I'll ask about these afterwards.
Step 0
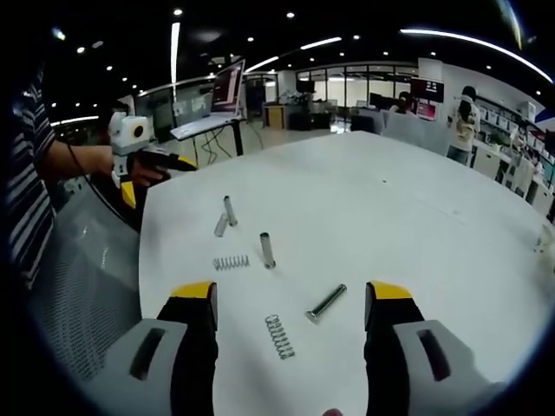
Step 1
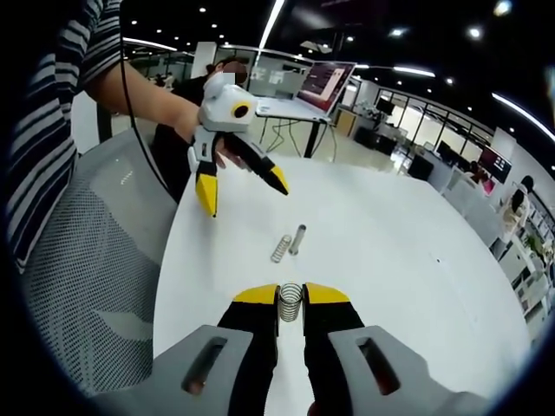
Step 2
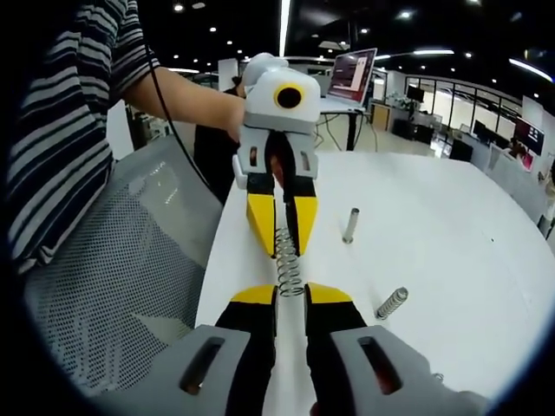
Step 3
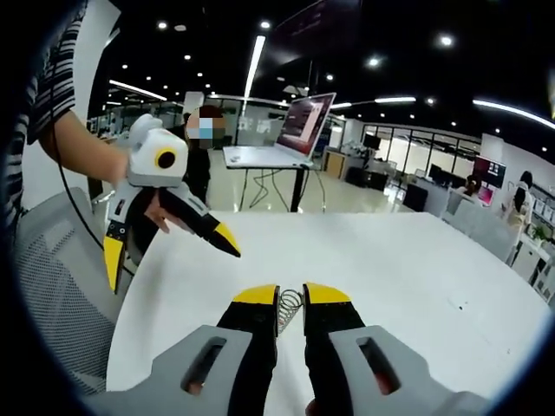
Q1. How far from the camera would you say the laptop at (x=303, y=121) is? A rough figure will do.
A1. 0.62 m

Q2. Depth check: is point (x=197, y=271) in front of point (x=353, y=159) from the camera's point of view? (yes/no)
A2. yes

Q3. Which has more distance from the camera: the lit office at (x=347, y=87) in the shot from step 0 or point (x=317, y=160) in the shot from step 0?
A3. the lit office at (x=347, y=87) in the shot from step 0

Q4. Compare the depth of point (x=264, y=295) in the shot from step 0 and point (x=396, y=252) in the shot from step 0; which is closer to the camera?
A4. point (x=264, y=295) in the shot from step 0

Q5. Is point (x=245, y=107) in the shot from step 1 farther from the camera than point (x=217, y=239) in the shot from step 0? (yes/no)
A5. no

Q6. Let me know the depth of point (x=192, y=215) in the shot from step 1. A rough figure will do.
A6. 0.31 m

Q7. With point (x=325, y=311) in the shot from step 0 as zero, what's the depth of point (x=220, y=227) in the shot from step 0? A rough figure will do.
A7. 0.14 m

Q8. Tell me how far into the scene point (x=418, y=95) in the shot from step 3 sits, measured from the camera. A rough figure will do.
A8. 3.08 m

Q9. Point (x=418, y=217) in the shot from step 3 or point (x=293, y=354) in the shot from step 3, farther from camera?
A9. point (x=418, y=217) in the shot from step 3

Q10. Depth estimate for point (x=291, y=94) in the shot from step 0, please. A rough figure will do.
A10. 4.89 m

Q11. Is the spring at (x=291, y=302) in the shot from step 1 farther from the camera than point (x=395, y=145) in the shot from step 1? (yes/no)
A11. no

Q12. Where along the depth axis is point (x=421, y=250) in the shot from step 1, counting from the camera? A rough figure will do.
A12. 0.36 m

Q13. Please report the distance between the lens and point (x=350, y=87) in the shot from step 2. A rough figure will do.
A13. 0.57 m

